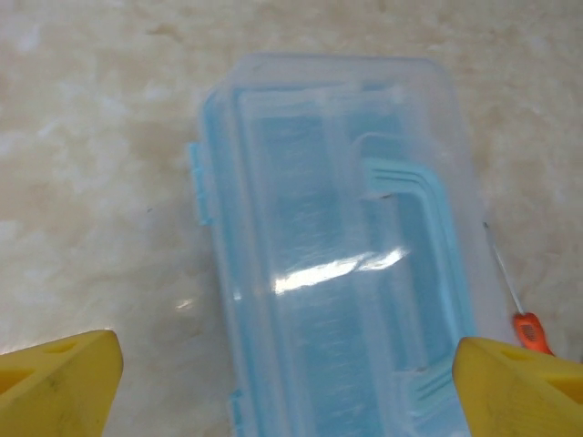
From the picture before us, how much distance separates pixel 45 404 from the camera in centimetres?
6.6

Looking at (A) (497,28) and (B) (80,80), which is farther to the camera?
(A) (497,28)

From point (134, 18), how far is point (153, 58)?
1.41 inches

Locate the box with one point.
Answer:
(338, 246)

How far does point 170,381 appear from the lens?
253 mm

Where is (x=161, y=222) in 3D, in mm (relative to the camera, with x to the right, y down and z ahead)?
(-92, 1, 267)

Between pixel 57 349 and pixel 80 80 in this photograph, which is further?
pixel 80 80

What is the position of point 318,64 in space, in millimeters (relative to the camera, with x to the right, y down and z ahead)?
(31, -147, 334)

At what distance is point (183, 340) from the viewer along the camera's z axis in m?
0.259

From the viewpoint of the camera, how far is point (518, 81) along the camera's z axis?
1.394 ft

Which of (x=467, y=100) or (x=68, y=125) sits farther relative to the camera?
(x=467, y=100)

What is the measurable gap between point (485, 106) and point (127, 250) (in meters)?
0.398

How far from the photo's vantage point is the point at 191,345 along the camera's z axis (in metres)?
0.261

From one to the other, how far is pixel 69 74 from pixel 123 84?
37mm

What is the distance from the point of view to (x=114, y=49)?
27.4 cm

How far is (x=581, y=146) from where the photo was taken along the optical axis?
446 mm

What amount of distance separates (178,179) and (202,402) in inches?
6.52

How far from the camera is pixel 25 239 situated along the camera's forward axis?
9.31 inches
